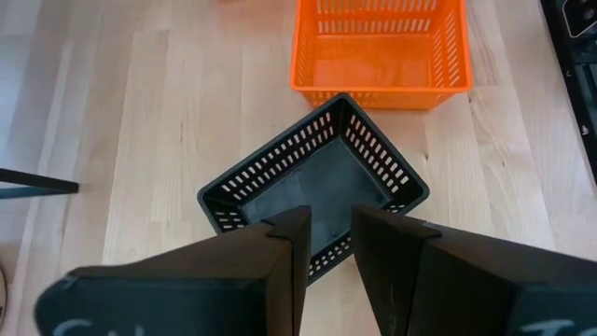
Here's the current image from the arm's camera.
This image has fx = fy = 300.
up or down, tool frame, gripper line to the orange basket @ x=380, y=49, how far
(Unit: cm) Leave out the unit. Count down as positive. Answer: -6.8
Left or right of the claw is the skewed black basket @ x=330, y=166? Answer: right
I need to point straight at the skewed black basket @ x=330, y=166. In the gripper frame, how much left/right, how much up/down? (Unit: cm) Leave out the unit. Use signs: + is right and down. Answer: 1.9, 4.3
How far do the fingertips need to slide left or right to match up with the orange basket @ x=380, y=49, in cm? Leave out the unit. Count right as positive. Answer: 7.7
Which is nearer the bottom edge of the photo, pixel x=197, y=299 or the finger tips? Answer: pixel x=197, y=299
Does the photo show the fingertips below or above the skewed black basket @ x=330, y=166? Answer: below
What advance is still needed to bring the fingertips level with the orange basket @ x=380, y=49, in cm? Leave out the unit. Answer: 26.6
